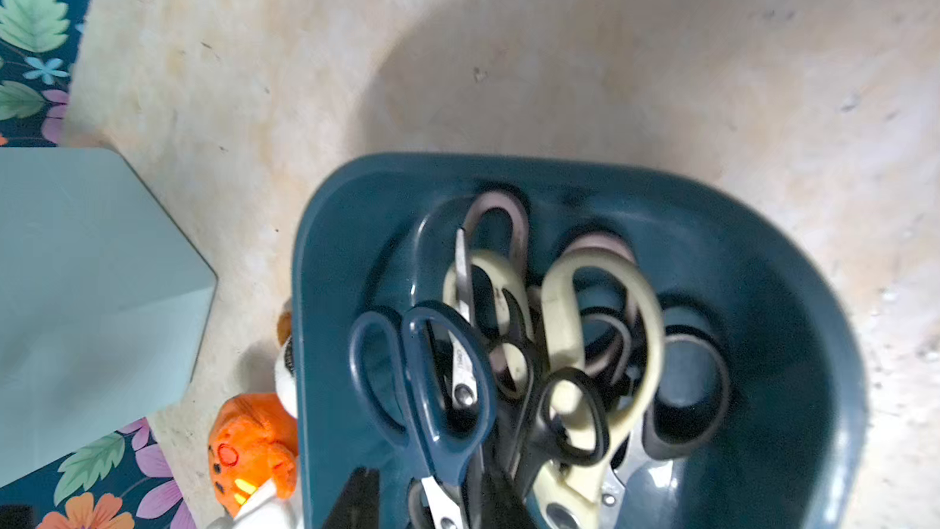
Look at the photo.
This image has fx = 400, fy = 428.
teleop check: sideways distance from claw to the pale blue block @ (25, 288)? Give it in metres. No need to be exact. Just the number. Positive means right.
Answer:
-0.22
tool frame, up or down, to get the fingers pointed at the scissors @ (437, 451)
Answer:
down
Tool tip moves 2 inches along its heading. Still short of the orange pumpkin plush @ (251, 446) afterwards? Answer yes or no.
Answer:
yes
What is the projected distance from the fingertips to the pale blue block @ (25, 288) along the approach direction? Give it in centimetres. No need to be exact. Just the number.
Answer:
13
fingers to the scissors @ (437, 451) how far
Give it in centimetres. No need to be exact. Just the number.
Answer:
6
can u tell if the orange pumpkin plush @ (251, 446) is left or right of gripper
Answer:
left
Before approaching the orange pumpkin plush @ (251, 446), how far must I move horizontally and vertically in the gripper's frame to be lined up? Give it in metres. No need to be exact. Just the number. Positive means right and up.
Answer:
(-0.09, -0.10)
